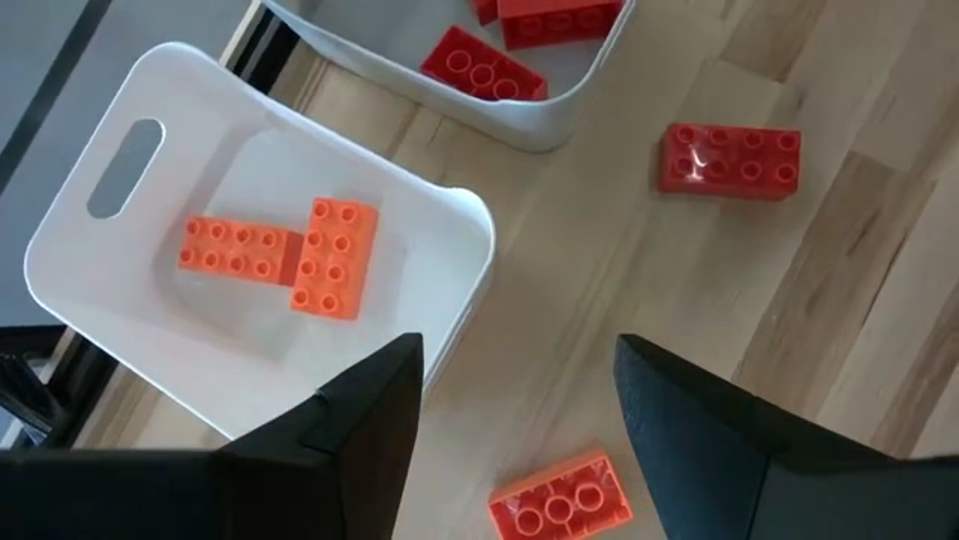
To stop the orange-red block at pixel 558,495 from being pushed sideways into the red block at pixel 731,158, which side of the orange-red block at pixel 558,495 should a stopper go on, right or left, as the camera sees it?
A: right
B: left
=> A
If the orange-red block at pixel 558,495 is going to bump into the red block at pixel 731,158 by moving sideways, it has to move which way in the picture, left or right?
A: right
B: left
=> A
